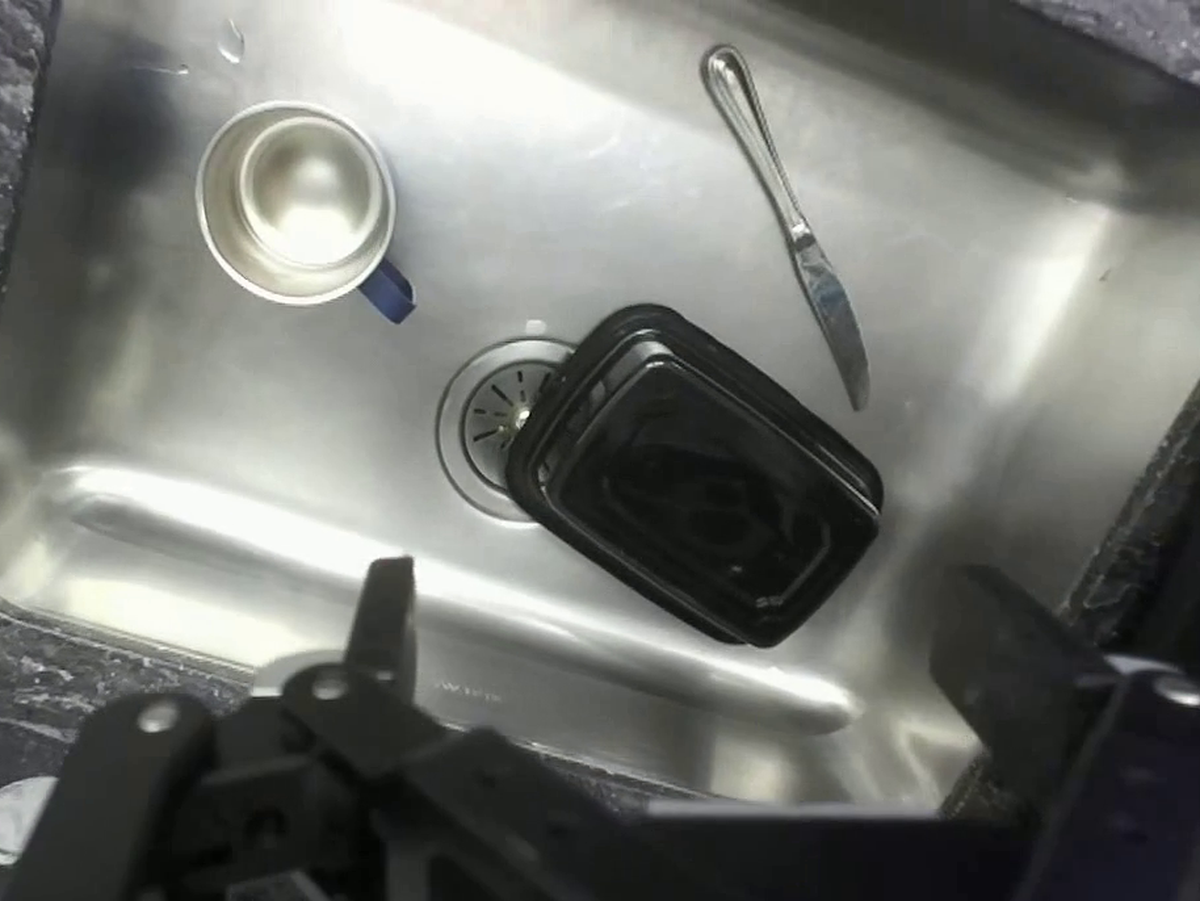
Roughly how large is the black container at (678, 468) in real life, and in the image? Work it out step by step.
True span ≈ 21.2 cm
Edges: (553, 378), (841, 581)
Span in pixels = √((841 - 553)² + (581 - 378)²) = 352 px
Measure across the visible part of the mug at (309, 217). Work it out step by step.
True span ≈ 10.0 cm
Edges: (294, 305), (328, 110)
Span in pixels = √((328 - 294)² + (305 - 110)²) = 198 px
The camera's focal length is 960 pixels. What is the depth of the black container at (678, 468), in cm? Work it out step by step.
Depth = focal length × true span / span in pixels = 960 × 21.2 / 352 = 57.8 cm
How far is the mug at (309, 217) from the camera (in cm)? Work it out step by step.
Depth = focal length × true span / span in pixels = 960 × 10.0 / 198 = 48.5 cm
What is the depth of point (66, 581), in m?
0.500
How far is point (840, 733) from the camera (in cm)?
62.9
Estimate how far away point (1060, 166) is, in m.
0.528
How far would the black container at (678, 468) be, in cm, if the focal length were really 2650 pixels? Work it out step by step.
Depth = focal length × true span / span in pixels = 2650 × 21.2 / 352 = 159.6 cm
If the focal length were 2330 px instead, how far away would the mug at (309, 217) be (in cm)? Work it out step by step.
Depth = focal length × true span / span in pixels = 2330 × 10.0 / 198 = 117.7 cm
